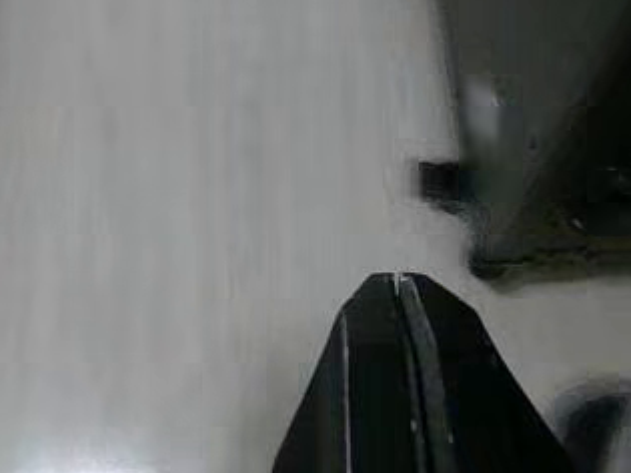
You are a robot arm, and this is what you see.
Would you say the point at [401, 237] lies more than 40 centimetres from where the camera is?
yes
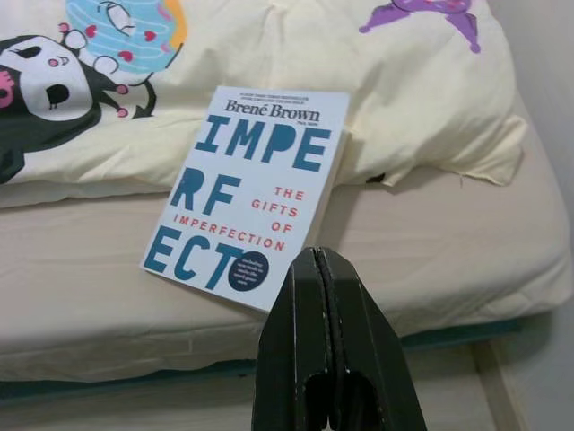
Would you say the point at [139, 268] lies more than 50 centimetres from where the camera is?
no
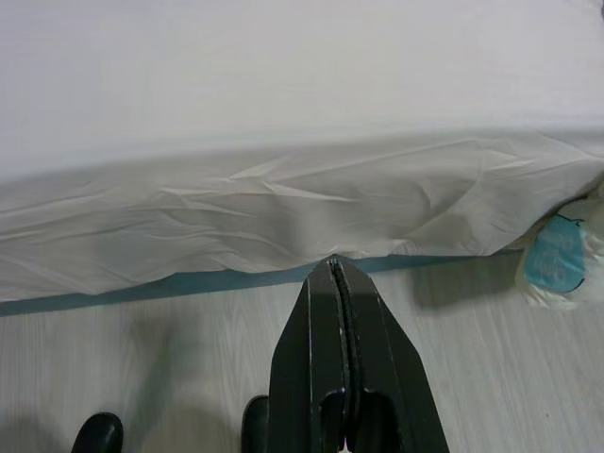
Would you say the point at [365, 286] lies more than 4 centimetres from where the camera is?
yes
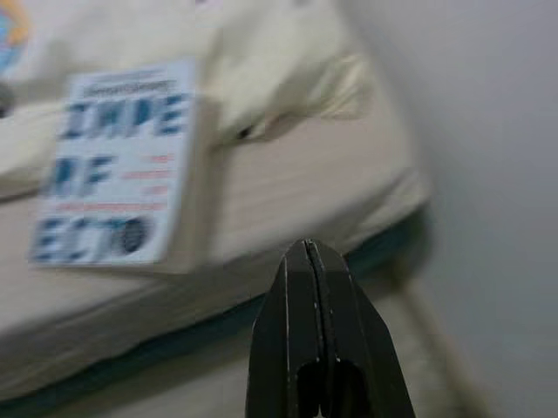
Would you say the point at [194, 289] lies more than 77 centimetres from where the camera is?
no
